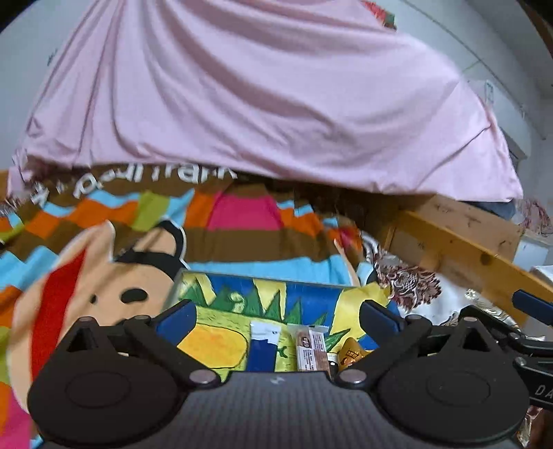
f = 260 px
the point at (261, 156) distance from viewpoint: 22 inches
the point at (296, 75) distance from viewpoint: 20 inches
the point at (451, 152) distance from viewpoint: 21 inches
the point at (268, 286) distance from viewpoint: 16 inches
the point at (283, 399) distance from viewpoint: 2 inches
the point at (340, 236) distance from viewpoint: 23 inches
